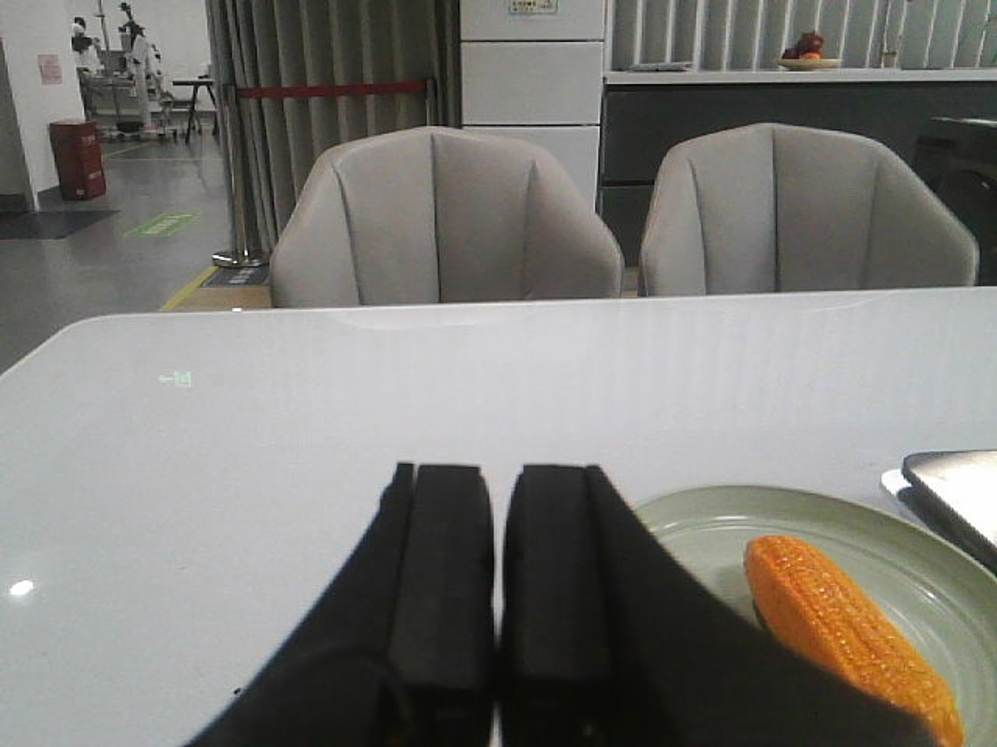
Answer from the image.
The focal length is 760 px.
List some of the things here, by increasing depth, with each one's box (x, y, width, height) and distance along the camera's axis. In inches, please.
1. fruit plate: [636, 486, 361, 261]; 14.9 in
2. beige chair: [271, 128, 352, 179]; 45.0 in
3. beige chair: [640, 123, 338, 173]; 47.3 in

